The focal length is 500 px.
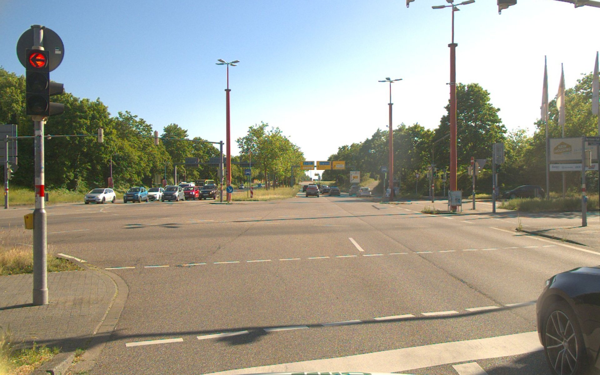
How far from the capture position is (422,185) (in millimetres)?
76527

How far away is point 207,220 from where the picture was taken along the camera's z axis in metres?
22.1

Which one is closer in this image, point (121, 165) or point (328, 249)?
point (328, 249)

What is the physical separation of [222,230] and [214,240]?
3.14 m

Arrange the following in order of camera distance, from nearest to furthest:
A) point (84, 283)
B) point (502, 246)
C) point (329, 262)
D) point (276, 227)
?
point (84, 283) → point (329, 262) → point (502, 246) → point (276, 227)

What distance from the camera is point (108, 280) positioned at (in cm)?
856

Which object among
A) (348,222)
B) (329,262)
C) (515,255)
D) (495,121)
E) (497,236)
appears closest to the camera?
(329,262)

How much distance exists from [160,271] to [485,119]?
60.5m

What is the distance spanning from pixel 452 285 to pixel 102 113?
64.4 metres

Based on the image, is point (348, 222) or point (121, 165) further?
point (121, 165)

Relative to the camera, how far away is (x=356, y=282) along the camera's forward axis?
8378mm

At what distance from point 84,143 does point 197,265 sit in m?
57.9

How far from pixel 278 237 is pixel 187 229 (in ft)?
14.5

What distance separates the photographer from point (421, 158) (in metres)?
73.9

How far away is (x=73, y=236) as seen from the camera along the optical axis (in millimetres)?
15536

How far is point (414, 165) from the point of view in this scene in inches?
2950

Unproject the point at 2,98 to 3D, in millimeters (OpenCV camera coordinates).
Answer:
(-46552, -12587, 77607)

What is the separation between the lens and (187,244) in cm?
1341

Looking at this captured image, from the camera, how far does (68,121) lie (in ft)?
204

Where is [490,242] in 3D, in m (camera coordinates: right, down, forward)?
(5.24, 1.57, 14.28)

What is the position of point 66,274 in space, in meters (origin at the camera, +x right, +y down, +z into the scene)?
(-4.26, 1.54, 9.02)

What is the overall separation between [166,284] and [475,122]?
64.0m

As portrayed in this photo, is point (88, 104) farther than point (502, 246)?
Yes
